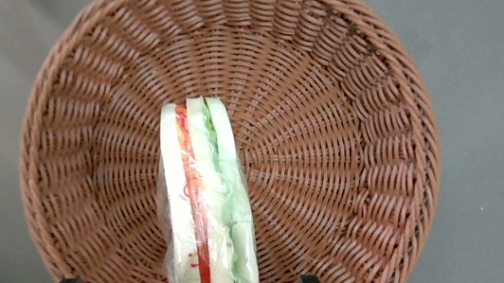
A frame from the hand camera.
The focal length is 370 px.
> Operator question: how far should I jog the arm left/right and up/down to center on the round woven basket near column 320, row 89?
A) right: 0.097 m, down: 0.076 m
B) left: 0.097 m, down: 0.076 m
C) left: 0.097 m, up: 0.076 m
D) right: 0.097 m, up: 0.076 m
D) right: 0.097 m, up: 0.076 m
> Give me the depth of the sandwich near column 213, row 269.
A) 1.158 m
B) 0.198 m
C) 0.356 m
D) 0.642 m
B) 0.198 m
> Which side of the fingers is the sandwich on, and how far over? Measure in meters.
Right: 0.012 m.
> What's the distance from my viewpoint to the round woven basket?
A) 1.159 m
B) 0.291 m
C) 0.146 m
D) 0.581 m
B) 0.291 m
